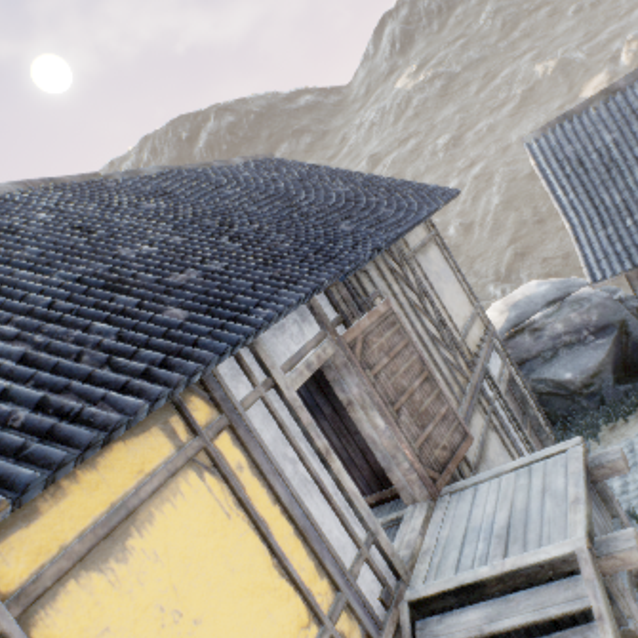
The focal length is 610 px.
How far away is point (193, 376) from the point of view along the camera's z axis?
3959 mm

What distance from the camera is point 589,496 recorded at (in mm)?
5420

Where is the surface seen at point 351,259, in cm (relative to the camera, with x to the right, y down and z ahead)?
(38, -65, 675)

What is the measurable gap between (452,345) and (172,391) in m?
7.04

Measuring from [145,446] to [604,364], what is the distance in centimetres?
1159

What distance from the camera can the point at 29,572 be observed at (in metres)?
3.29

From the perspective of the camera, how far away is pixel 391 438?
22.8 ft

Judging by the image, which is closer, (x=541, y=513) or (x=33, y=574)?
(x=33, y=574)

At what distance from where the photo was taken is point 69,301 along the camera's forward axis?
4.87 meters

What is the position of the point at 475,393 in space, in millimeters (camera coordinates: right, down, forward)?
(2609, 1230, 9867)

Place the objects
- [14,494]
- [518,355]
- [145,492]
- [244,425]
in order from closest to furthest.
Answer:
[14,494]
[145,492]
[244,425]
[518,355]

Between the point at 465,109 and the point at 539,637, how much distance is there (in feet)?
246

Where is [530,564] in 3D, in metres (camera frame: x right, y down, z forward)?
(1.75, 2.02, 4.86)

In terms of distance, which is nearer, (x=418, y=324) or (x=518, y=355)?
(x=418, y=324)

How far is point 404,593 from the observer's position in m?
5.70

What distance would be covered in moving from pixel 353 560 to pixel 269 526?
107 centimetres

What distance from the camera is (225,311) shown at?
4883mm

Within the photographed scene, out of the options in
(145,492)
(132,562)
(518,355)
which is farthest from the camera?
(518,355)

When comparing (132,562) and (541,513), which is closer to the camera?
(132,562)

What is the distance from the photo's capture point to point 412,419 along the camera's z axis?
7140mm

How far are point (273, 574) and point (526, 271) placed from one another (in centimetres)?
3783

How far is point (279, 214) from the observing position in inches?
337

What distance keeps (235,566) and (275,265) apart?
9.79 ft
